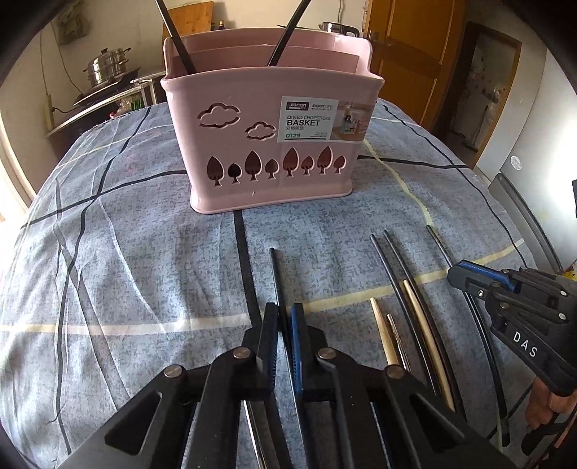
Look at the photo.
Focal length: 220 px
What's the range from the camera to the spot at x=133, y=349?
From the look of it, the spot at x=133, y=349 is 4.1in from the camera.

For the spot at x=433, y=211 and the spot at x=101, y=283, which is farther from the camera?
Measured from the camera, the farther of the spot at x=433, y=211 and the spot at x=101, y=283 is the spot at x=433, y=211.

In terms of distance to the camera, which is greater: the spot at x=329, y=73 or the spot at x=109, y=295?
Comparing the spot at x=329, y=73 with the spot at x=109, y=295, the object at greater depth is the spot at x=109, y=295.

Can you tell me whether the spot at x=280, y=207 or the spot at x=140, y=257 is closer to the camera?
Weighing the spot at x=280, y=207 against the spot at x=140, y=257 for camera distance, the nearer is the spot at x=140, y=257.

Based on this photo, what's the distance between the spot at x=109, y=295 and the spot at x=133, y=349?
The spot at x=109, y=295 and the spot at x=133, y=349 sit about 1.8in from each other.

